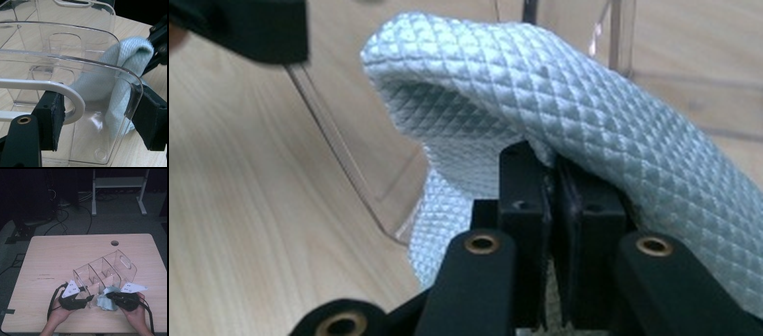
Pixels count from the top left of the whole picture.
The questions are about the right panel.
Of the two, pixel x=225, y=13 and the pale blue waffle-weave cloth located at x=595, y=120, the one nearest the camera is the pale blue waffle-weave cloth located at x=595, y=120.
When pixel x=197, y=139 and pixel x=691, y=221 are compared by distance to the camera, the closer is pixel x=691, y=221.
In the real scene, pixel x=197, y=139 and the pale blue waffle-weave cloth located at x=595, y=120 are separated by 288 millimetres, point to point.
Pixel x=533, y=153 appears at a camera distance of 94 millimetres.
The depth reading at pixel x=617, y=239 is 71 millimetres.
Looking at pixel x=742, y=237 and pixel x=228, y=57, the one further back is pixel x=228, y=57.
